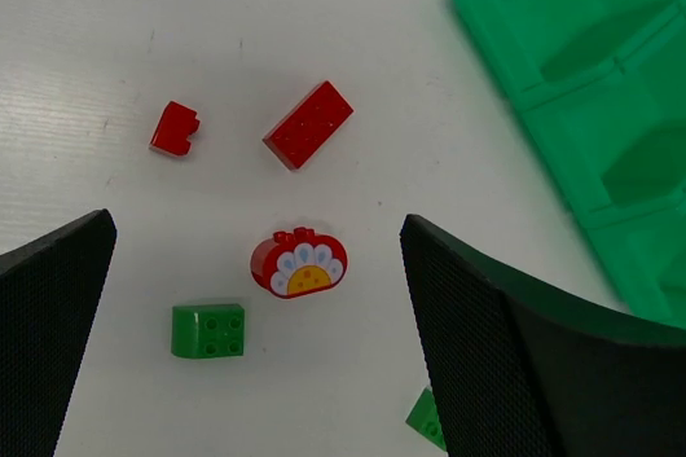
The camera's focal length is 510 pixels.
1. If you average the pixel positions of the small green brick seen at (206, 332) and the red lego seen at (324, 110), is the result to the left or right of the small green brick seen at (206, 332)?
right
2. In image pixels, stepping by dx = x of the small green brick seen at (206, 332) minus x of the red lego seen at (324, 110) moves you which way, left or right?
left
